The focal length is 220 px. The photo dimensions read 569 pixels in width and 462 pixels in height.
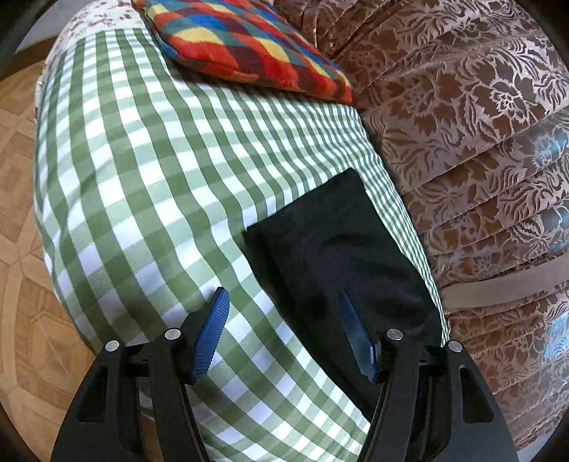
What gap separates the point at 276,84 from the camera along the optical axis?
0.22m

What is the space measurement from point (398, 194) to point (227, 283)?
0.48 m

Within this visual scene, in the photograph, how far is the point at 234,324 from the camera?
0.417 ft

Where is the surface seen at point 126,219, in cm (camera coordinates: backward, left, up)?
(-10.0, 8.9, 1.0)

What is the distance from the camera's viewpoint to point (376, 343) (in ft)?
0.24

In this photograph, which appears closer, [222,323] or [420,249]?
[222,323]

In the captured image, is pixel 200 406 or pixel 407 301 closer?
pixel 200 406

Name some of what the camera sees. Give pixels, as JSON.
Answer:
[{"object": "multicoloured checked pillow", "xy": [249, 43]}, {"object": "brown floral curtain", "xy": [480, 142]}]

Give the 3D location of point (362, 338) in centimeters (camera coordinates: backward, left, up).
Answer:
(-8.1, -3.2, -4.2)

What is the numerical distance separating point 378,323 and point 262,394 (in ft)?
0.51

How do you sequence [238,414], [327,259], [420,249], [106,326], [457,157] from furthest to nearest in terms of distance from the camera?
[420,249] > [457,157] > [327,259] > [238,414] > [106,326]

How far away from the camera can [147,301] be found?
0.10m

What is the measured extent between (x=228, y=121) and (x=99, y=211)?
14.1cm

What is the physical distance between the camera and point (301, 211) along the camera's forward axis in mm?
199

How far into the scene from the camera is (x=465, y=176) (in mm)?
352

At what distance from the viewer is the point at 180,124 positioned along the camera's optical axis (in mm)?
138

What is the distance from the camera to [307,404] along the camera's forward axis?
13.6 centimetres

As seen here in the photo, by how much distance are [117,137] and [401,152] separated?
52.2 centimetres
